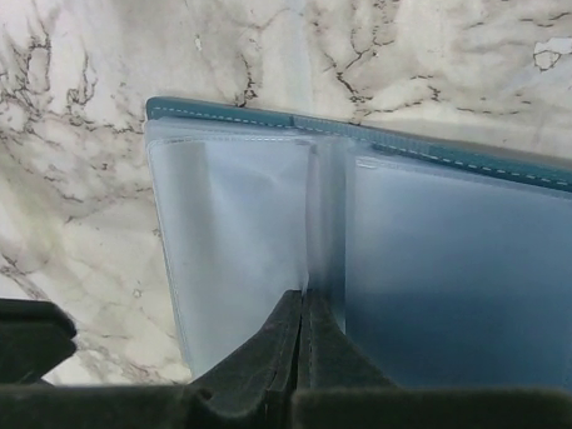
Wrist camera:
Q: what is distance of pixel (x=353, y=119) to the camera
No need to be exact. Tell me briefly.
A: From the lens, pixel (x=353, y=119) is about 0.13 metres away.
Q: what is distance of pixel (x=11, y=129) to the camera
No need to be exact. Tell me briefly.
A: From the lens, pixel (x=11, y=129) is about 0.25 metres away.
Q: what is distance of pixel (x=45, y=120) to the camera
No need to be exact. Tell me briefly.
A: From the lens, pixel (x=45, y=120) is about 0.22 metres away.
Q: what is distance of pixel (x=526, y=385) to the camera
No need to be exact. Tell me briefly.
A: From the lens, pixel (x=526, y=385) is about 0.11 metres away.
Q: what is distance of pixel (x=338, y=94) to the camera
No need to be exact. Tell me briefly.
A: From the lens, pixel (x=338, y=94) is about 0.13 metres away.
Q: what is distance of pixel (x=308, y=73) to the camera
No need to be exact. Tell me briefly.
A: From the lens, pixel (x=308, y=73) is about 0.13 metres away.
